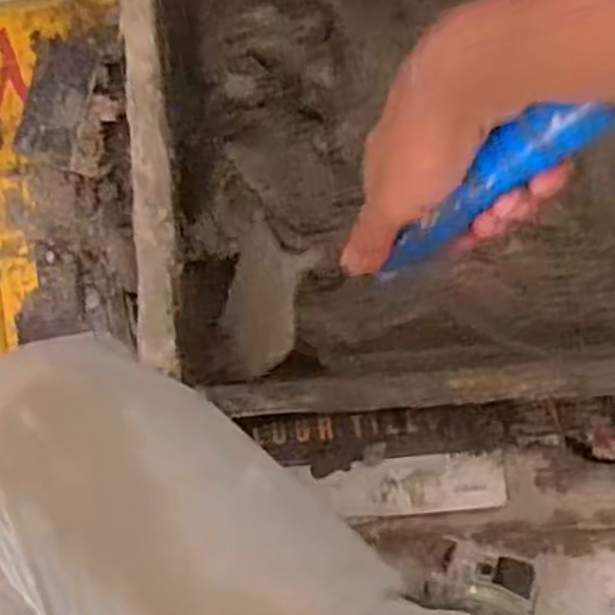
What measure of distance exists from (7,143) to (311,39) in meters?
0.260

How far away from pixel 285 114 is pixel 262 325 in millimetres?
212

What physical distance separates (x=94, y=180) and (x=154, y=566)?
14.48 inches

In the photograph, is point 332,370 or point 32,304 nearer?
point 332,370

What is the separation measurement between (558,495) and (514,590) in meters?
0.252

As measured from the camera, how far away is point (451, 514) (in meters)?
0.684

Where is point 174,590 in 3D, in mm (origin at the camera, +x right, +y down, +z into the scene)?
(-66, 142, 400)

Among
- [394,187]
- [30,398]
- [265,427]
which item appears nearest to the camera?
[394,187]

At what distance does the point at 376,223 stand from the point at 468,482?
0.331 metres

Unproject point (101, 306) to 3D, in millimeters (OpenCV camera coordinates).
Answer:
(-173, -1, 678)

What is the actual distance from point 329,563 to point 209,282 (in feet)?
0.850

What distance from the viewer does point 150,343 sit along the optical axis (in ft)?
1.737

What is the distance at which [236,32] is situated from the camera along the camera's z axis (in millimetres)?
638

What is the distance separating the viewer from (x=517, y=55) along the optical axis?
12.99 inches

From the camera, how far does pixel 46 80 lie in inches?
26.80

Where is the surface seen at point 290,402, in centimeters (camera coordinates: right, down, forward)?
(-1.2, 6.7, 58.0)

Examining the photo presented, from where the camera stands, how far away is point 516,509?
0.690 metres

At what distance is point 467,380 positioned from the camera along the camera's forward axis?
1.977 feet

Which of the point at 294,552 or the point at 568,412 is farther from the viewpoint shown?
the point at 568,412

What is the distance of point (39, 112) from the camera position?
676mm

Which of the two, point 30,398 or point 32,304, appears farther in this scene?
point 32,304

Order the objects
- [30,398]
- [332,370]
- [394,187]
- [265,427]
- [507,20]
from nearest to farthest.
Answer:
[507,20] → [394,187] → [30,398] → [332,370] → [265,427]

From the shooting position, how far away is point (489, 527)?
686mm
